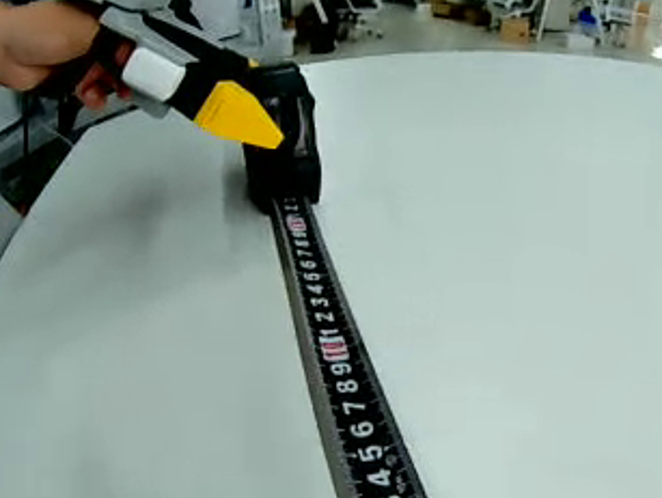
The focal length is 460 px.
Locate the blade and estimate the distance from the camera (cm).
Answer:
(352, 393), 15.8 cm

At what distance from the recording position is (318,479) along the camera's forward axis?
0.147m

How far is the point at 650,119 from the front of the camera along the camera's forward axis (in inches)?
16.06

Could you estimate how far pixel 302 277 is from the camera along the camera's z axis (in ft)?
0.710

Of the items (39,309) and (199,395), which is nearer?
(199,395)

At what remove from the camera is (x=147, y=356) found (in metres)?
0.206

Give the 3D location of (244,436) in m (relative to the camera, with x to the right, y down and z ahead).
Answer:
(-0.036, 0.071, 0.165)

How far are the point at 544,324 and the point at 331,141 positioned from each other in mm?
243

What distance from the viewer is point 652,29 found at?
3.819m

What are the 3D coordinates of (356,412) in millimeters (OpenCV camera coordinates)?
(8, 56, 151)

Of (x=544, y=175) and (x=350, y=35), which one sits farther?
(x=350, y=35)

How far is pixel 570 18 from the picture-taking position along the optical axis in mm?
3862

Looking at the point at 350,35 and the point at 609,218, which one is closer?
the point at 609,218

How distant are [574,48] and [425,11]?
1.934 meters

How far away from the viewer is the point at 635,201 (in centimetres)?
26.9

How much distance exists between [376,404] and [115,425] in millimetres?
117

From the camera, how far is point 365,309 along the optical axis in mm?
211

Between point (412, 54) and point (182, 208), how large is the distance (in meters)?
0.453
